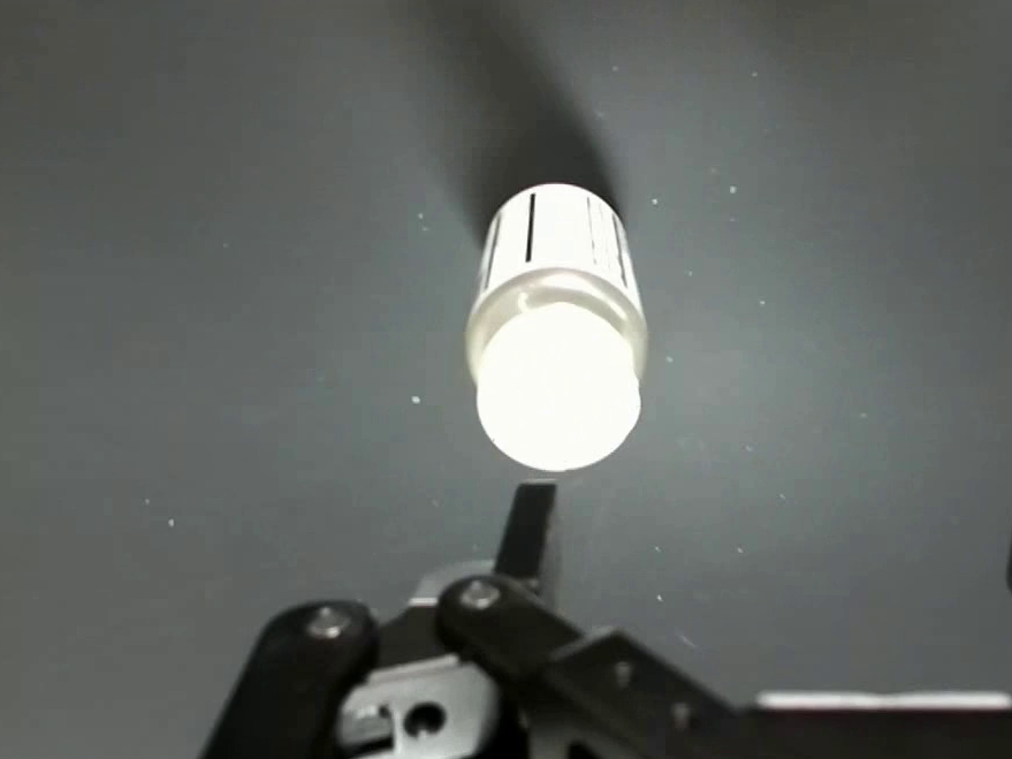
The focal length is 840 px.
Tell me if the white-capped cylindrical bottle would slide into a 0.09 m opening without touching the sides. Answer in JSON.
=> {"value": true}
